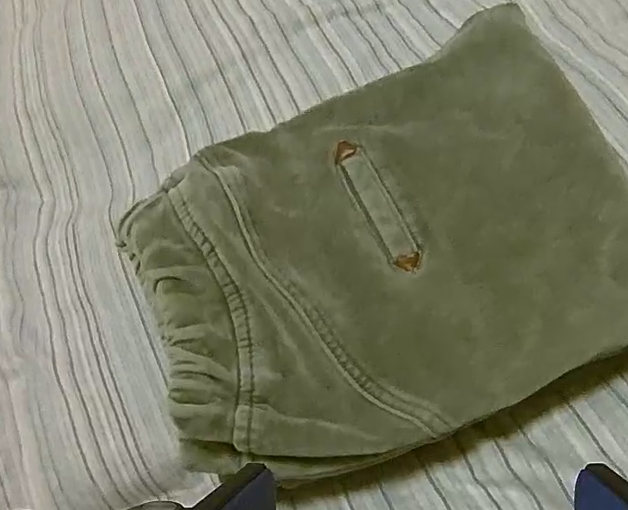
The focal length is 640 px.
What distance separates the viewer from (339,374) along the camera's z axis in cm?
30.9

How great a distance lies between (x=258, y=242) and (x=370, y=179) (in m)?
0.066

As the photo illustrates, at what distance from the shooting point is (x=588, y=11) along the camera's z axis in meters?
0.431

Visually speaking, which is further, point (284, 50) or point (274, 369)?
point (284, 50)

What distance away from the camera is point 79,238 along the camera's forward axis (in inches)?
17.19

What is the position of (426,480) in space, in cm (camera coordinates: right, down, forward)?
(5.3, 10.9, 30.4)

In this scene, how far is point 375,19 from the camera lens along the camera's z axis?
0.477m

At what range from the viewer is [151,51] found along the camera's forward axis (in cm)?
52.1

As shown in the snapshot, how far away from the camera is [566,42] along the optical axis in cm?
41.5

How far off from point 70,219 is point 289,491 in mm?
254

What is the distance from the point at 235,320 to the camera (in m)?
0.319

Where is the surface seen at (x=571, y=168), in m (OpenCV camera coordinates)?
(0.132, -0.047, 0.322)

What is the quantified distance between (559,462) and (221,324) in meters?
0.178

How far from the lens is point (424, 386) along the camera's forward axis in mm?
303

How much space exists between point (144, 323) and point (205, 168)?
0.107m

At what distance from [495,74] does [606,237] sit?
116 mm

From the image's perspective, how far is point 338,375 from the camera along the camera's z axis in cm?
30.9

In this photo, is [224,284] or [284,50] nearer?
[224,284]

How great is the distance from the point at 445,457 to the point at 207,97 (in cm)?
31.2

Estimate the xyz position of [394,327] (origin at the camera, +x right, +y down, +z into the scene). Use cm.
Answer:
(3.8, 3.5, 31.4)
